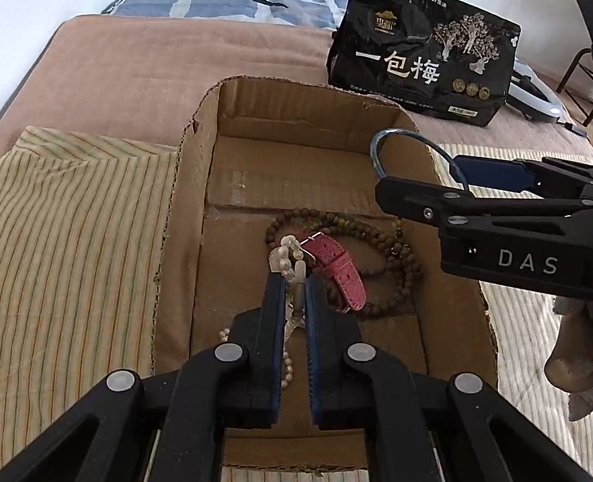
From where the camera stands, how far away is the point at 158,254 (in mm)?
224

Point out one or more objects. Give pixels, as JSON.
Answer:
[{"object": "pale bead string", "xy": [286, 255]}]

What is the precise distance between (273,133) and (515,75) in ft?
1.958

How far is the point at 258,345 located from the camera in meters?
0.084

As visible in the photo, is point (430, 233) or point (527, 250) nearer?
point (527, 250)

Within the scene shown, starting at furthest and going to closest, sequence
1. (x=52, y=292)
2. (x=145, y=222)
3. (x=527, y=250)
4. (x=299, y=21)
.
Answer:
1. (x=299, y=21)
2. (x=145, y=222)
3. (x=52, y=292)
4. (x=527, y=250)

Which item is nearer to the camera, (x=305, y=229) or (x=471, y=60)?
(x=305, y=229)

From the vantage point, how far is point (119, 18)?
389 mm

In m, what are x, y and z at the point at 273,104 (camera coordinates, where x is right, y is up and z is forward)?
(-0.019, 0.113, 0.273)

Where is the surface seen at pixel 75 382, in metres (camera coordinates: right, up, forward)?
(-0.132, -0.090, 0.167)

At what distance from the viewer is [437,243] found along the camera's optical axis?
0.226 metres

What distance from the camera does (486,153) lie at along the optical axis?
368mm

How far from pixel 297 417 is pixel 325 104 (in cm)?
23.7

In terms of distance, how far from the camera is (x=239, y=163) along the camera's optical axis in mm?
277

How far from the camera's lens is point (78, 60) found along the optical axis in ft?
1.064

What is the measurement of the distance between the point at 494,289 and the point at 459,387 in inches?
9.39

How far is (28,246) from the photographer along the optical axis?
7.86 inches

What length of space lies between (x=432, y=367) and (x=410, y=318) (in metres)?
0.040
